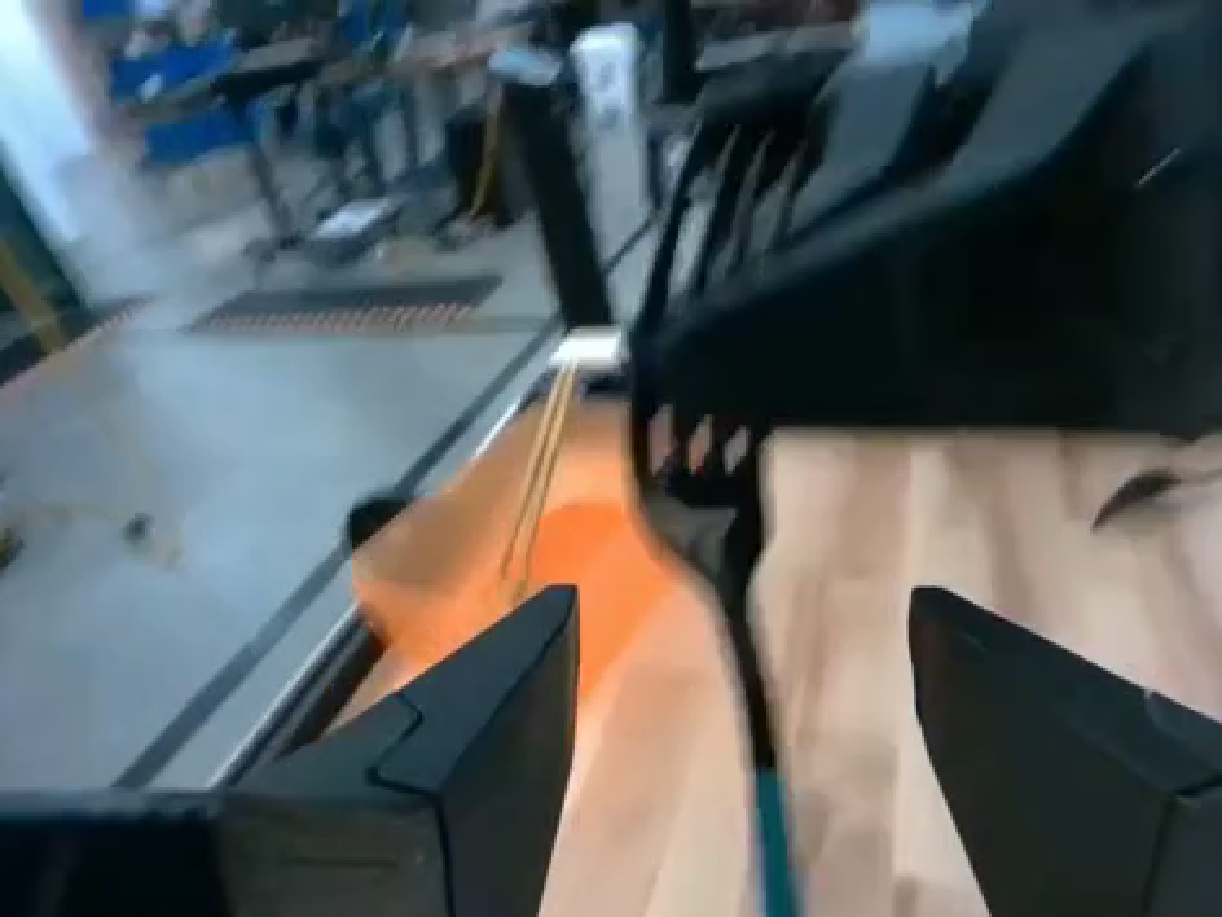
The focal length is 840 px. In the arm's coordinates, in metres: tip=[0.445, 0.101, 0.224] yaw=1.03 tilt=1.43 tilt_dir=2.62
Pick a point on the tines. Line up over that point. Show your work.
Tines: pixel (702, 446)
Going straight down, the gripper lands: below the picture
Gap right in the picture: about -0.003 m
Gap up in the picture: about 0.015 m
Picture right, in the arm's axes = (cos(yaw), sin(yaw)) = (cos(1.03), sin(1.03)) = (0.515, 0.857)
Picture up, in the arm's axes = (-sin(yaw), cos(yaw)) = (-0.857, 0.515)
Move = gap right * picture right + gap up * picture up = -0.003 * (0.515, 0.857) + 0.015 * (-0.857, 0.515) = (-0.014, 0.005) m
Goal = tip + move = (0.445, 0.101) + (-0.014, 0.005) = (0.431, 0.106) m
Distance to move = sqrt((-0.014)^2 + 0.005^2) = 0.015 m
Lined up before moving (within 0.02 m)? 0.015 < 0.02, so yes
